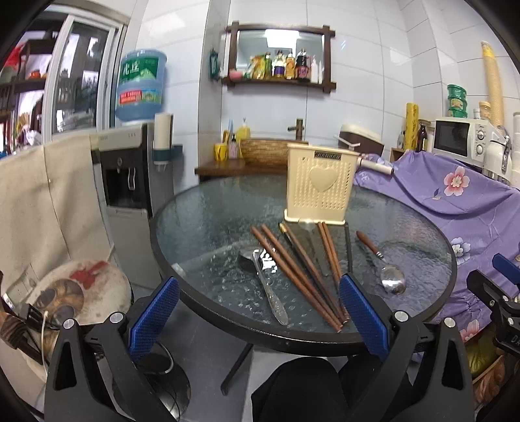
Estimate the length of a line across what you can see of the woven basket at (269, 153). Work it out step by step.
True size ≈ 13.6 cm
Opposite edges: (273, 166), (274, 139)
Size in the image = √((274 - 273)² + (166 - 139)²) = 27 px
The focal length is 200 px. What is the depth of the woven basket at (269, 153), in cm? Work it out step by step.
Depth = focal length · true size / size in the image = 200 · 13.6 / 27 = 100.7 cm
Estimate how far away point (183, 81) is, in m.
0.84
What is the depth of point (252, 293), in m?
0.23
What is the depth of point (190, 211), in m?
0.45
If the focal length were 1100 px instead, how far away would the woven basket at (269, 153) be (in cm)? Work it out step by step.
Depth = focal length · true size / size in the image = 1100 · 13.6 / 27 = 554.1 cm
